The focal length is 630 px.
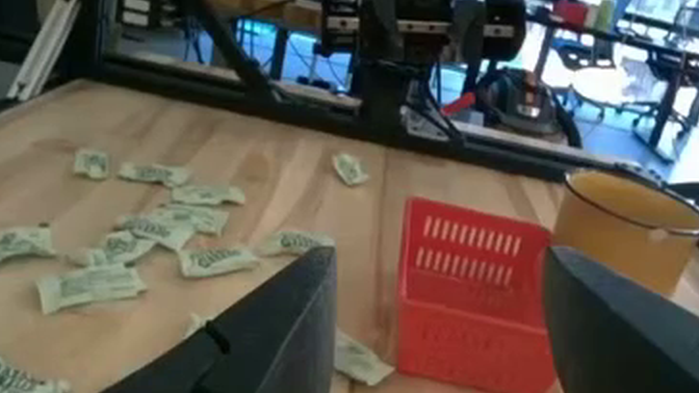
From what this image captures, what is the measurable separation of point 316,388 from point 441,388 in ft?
0.969

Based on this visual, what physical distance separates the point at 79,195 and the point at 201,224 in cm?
9.7

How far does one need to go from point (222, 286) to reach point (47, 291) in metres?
0.101

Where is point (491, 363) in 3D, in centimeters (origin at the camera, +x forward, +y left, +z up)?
(35.5, -8.1, -9.4)

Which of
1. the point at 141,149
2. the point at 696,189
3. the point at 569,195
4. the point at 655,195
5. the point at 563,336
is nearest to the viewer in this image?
the point at 563,336

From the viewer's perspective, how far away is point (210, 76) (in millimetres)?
784

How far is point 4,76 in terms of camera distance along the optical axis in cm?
73.8

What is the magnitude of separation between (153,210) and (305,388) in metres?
0.432

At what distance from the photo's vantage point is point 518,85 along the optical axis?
265.0 centimetres

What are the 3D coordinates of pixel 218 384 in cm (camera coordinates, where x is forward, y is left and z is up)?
(6.3, 1.3, -1.8)

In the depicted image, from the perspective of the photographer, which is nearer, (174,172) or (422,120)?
(174,172)

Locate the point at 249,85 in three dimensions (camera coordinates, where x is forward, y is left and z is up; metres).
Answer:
(0.754, 0.117, 0.132)

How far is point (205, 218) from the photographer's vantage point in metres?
0.494

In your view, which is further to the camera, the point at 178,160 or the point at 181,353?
the point at 178,160

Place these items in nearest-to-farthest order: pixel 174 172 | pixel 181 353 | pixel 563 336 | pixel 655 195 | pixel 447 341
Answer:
pixel 181 353, pixel 563 336, pixel 447 341, pixel 655 195, pixel 174 172

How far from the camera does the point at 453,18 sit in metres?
0.560

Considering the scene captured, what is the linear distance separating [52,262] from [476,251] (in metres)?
0.291

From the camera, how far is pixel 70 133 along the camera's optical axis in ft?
1.970

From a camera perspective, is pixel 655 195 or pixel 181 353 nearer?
pixel 181 353

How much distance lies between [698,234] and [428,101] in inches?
16.31

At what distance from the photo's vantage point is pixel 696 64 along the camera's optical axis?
3897mm

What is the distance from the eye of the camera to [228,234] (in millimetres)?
485

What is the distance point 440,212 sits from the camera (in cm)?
47.3
